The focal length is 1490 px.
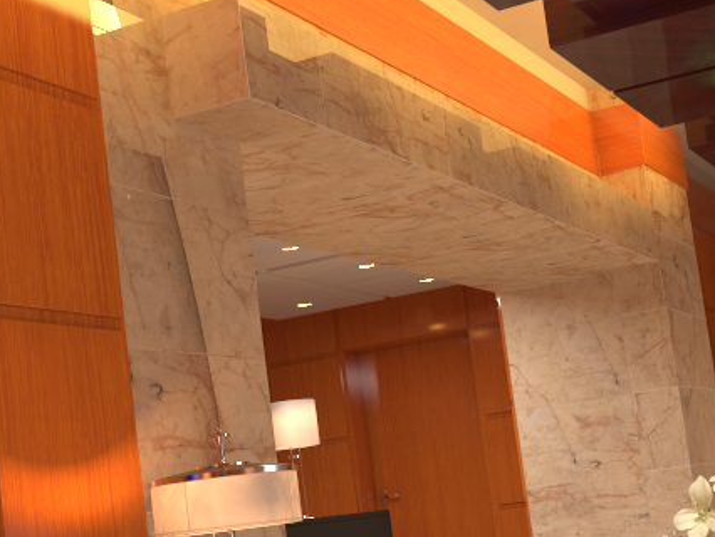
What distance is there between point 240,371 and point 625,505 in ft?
19.3

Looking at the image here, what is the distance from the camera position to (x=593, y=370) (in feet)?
37.4

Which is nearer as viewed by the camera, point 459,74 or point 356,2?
point 356,2

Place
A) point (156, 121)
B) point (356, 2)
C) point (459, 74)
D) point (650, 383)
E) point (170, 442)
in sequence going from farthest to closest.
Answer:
point (650, 383) > point (459, 74) > point (356, 2) > point (156, 121) > point (170, 442)

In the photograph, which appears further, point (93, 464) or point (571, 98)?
point (571, 98)

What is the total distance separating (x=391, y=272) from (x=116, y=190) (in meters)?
6.06

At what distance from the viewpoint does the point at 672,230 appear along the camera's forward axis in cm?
1184

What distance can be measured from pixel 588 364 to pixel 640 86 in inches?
138

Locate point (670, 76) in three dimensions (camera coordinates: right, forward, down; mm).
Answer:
(1722, 8249, -1054)

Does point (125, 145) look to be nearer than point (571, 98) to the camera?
Yes

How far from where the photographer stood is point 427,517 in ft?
44.8

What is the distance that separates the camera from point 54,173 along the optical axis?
505cm

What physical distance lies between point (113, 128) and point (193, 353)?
91 cm

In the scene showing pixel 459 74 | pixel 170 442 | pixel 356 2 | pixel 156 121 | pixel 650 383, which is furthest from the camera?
pixel 650 383

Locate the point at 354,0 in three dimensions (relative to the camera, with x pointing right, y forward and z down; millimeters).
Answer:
(-13, 7758, -1378)

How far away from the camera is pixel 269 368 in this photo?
558 inches

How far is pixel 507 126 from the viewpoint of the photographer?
31.7 feet

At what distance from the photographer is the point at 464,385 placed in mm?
13642

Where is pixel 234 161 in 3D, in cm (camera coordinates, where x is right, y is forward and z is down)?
(-52, 629, -45)

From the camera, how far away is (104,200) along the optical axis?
5286mm

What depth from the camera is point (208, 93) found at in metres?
5.84

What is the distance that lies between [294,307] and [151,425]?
717 centimetres

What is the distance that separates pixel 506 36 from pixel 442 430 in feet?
15.6
